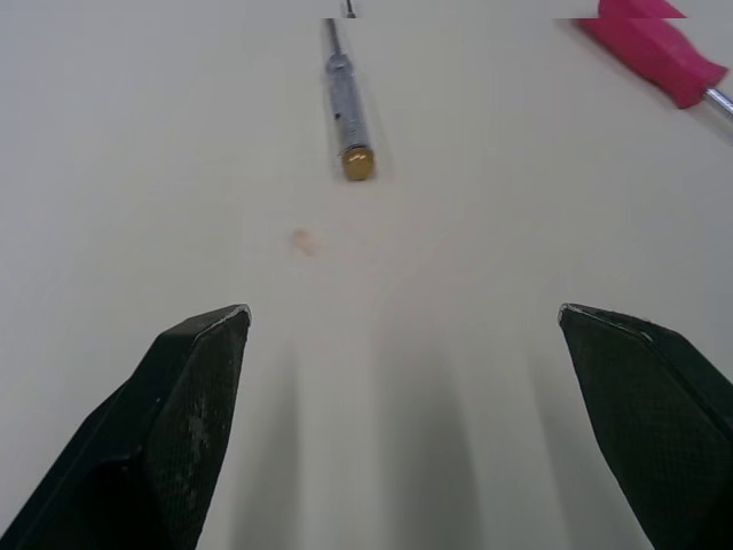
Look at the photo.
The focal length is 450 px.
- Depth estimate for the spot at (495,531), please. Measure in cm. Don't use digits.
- twelve centimetres
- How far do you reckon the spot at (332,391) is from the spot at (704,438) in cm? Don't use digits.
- nine centimetres
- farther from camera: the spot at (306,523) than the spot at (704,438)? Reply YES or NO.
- YES
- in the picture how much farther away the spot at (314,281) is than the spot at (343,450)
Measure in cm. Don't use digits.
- three centimetres
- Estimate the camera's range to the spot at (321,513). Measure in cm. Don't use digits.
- twelve centimetres
